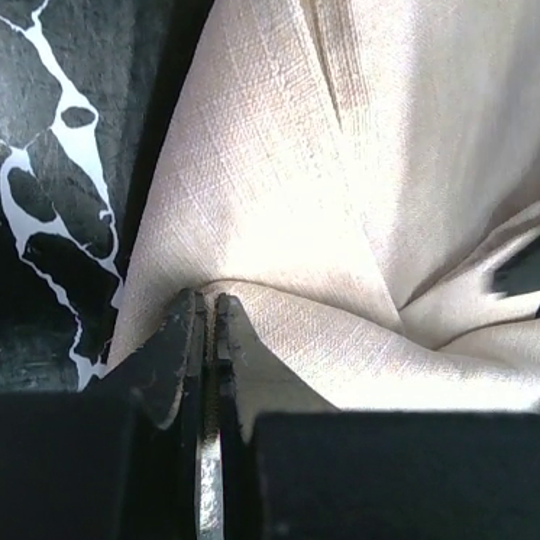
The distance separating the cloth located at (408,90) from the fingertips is 4 inches.
